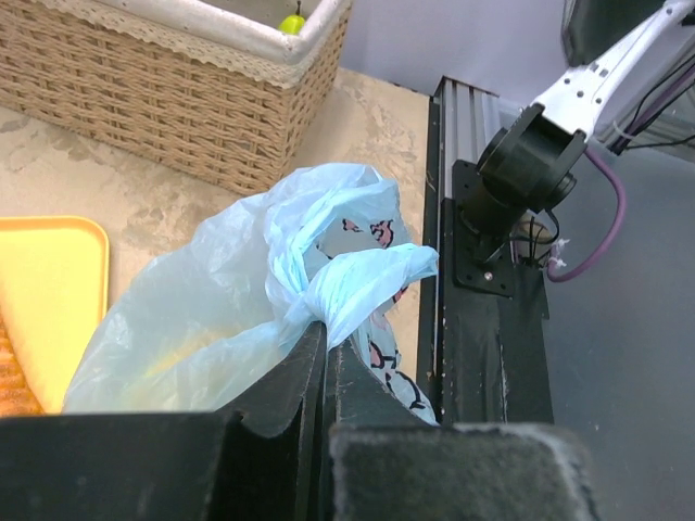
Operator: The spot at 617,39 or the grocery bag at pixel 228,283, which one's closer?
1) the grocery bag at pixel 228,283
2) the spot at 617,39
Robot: 1)
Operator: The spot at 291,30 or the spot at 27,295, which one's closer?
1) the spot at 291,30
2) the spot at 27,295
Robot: 2)
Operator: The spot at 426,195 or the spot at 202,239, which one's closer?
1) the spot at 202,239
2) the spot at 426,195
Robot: 1)
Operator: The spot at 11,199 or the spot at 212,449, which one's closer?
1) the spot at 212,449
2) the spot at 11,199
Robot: 1)
